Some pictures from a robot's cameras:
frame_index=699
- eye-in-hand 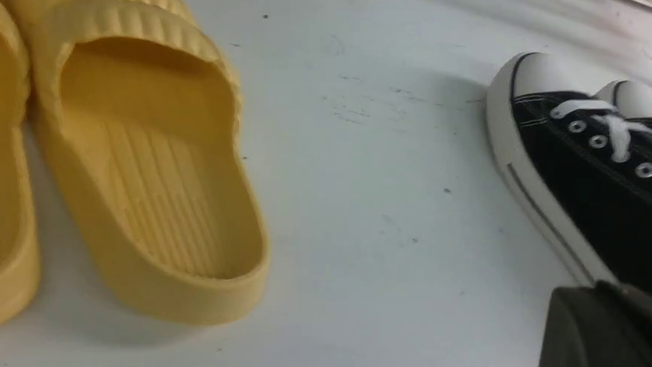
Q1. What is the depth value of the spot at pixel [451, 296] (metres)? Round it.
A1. About 0.39 meters

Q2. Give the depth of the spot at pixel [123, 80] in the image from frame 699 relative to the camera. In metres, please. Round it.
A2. About 0.37 meters

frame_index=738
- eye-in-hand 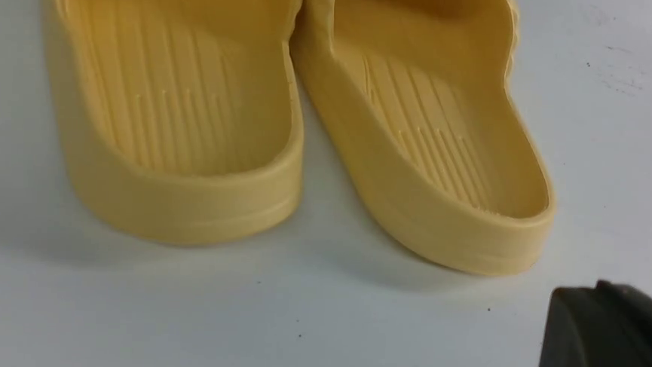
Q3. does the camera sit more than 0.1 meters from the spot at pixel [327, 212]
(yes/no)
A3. Yes

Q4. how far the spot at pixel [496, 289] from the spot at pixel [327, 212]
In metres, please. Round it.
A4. About 0.07 meters

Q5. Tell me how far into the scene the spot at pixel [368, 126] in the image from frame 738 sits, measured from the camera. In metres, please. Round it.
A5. About 0.26 meters

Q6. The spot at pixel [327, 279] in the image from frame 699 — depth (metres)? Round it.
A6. About 0.36 meters

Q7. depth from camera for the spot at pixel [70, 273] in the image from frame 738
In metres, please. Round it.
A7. About 0.21 meters

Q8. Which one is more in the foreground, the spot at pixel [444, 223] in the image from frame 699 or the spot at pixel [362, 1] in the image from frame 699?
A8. The spot at pixel [444, 223] in the image from frame 699

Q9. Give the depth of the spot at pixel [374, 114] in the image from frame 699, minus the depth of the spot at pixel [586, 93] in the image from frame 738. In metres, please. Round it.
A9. 0.09 meters

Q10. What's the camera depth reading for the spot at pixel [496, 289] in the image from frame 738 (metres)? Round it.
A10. About 0.26 meters

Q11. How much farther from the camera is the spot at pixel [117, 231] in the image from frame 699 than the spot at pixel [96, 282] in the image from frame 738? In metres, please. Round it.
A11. 0.08 meters

